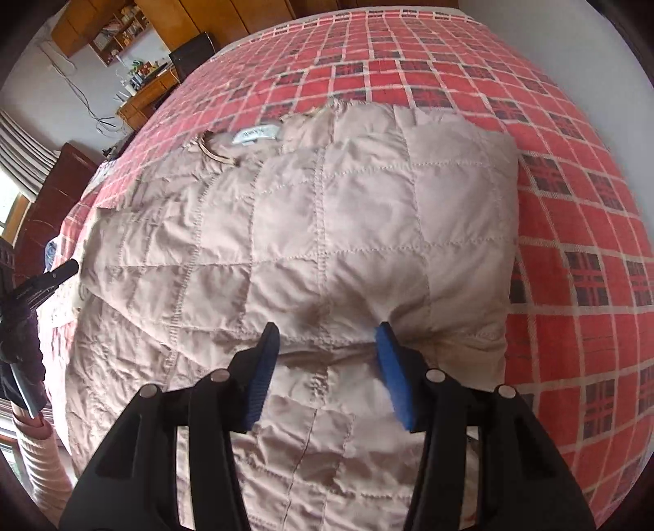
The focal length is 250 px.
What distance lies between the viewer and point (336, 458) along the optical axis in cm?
10.6

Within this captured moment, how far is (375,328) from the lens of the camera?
12.3cm

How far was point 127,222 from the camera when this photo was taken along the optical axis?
0.740ft

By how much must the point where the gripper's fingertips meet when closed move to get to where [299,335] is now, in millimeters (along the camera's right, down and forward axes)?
(-18, 2, 8)

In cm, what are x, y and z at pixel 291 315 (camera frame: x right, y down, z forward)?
(-2.2, 2.8, 14.1)

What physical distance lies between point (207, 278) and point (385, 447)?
0.157m

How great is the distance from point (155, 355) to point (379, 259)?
199 mm

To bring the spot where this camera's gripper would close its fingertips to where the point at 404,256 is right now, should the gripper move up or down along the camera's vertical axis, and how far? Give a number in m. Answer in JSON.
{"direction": "up", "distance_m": 0.042}

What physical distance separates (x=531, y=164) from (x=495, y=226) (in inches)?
4.95

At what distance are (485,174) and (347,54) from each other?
36.6 centimetres

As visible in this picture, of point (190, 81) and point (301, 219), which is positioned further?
point (190, 81)

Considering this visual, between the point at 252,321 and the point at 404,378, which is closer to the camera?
the point at 404,378

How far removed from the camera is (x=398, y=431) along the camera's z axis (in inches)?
4.20

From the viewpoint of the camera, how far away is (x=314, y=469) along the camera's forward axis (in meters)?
0.104

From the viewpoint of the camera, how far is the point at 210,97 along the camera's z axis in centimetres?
37.6

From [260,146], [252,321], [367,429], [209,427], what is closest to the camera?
[209,427]

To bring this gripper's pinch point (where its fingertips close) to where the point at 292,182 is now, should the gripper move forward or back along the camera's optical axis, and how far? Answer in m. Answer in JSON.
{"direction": "forward", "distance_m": 0.031}

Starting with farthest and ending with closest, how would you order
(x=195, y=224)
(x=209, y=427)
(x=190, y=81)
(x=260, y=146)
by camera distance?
(x=190, y=81) > (x=260, y=146) > (x=195, y=224) > (x=209, y=427)

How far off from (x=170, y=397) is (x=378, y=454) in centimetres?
10.3

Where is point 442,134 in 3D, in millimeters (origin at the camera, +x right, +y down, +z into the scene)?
(76, -89, 139)

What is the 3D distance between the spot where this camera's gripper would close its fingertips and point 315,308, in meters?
0.019

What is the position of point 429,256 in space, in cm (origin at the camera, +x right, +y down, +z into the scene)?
(5.3, -0.6, 12.5)

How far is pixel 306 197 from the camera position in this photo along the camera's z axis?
0.154m

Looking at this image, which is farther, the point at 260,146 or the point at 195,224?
the point at 260,146

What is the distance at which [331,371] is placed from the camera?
0.405 ft

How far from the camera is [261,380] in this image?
0.083m

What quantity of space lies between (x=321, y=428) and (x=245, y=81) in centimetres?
52.9
